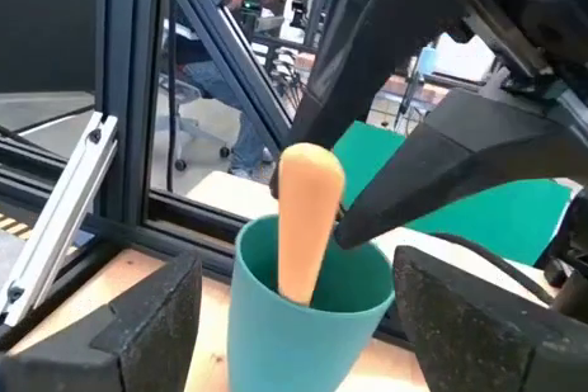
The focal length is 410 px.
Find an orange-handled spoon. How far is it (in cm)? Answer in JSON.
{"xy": [305, 235], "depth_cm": 13.7}
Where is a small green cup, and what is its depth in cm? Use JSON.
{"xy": [300, 319], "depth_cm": 17.3}
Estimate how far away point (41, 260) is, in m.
0.272
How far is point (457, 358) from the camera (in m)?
0.075
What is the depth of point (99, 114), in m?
0.310
